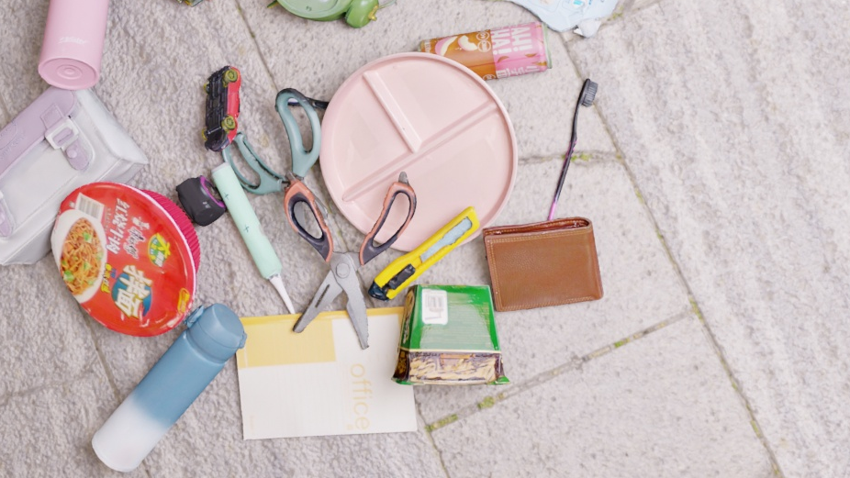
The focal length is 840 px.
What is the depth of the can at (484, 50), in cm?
96.0
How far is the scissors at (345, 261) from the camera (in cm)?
95.1
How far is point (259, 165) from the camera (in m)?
0.967
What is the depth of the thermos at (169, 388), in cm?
96.7
